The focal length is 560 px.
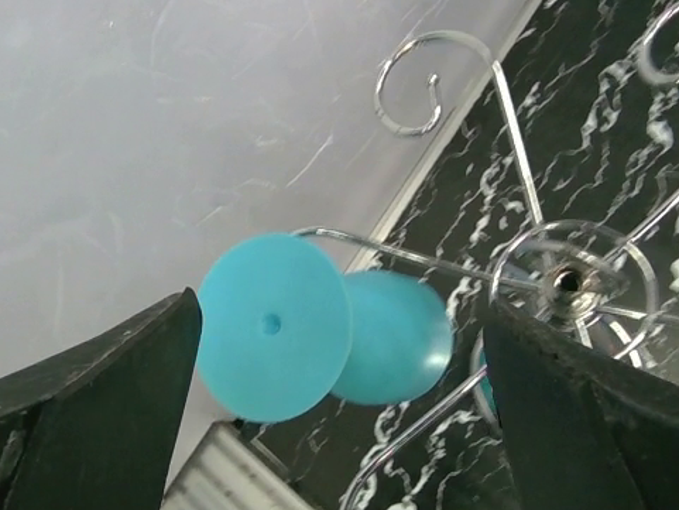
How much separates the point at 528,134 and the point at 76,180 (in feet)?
1.41

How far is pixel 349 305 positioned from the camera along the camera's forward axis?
210mm

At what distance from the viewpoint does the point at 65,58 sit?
265 mm

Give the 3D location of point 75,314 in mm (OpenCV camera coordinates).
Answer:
(-169, 38, 356)

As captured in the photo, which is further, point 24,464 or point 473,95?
point 473,95

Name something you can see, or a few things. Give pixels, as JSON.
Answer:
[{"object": "wine glass rack", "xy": [566, 279]}]

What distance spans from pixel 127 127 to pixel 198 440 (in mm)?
370

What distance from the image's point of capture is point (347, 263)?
593 millimetres

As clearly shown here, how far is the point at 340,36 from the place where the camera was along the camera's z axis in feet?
1.35

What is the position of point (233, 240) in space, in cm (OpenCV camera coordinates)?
(-8.4, -1.2, 44.2)

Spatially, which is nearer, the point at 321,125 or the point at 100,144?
the point at 100,144

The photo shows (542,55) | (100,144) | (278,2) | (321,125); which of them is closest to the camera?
(100,144)

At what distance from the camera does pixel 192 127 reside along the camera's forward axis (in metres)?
0.35

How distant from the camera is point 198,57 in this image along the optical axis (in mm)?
324

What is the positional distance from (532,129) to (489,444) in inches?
12.18

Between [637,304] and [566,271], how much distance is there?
352 millimetres

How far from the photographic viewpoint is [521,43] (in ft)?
1.93

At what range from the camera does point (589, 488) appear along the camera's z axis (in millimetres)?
85
